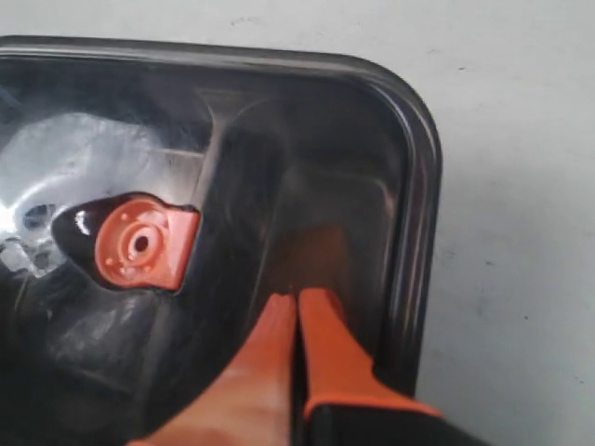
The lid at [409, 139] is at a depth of 14 cm.
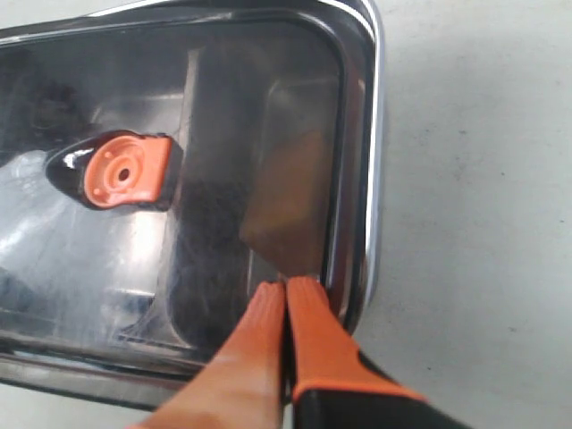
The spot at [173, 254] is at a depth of 18 cm.
